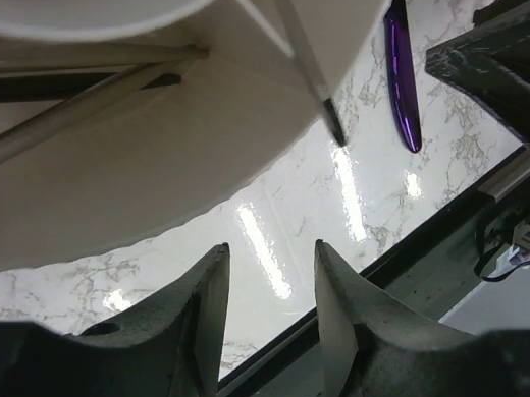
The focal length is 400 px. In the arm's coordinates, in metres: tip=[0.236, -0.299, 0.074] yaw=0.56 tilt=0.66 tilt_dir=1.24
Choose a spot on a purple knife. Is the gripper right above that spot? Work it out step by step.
Purple knife: at (402, 79)
Going straight down, the gripper lands at: (202, 186)
Gap right in the image ≈ 0.124 m
Gap up in the image ≈ 0.040 m
Image right, in the arm's axes = (cos(yaw), sin(yaw)) = (cos(0.56), sin(0.56)) = (0.847, 0.531)
Image up, in the arm's axes = (-sin(yaw), cos(yaw)) = (-0.531, 0.847)
Move = gap right · image right + gap up · image up = 0.124 · (0.847, 0.531) + 0.040 · (-0.531, 0.847) = (0.084, 0.100) m
Target = tip + move = (0.236, -0.299) + (0.084, 0.100) = (0.320, -0.199) m
Length of the move = √(0.084² + 0.100²) = 0.131 m
Lined up (within 0.02 m)? 0.131 ≥ 0.02, so no
